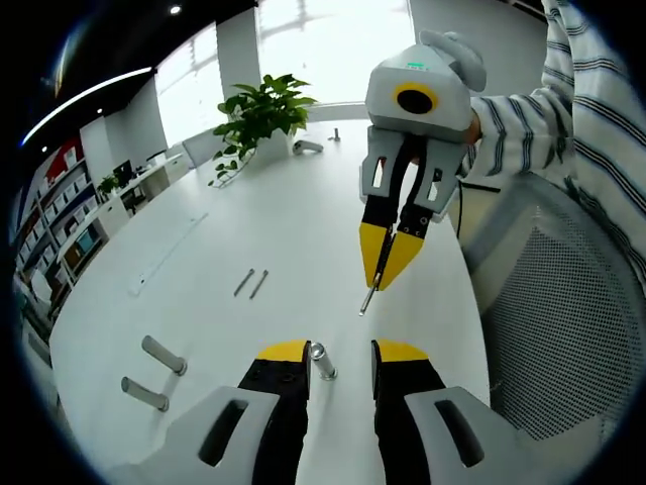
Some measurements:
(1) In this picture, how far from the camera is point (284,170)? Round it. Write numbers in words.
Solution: sixty-five centimetres
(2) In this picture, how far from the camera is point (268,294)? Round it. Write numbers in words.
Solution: twenty-seven centimetres
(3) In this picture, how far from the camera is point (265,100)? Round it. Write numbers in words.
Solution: sixty-three centimetres
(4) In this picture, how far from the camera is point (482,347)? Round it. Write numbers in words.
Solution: eighteen centimetres
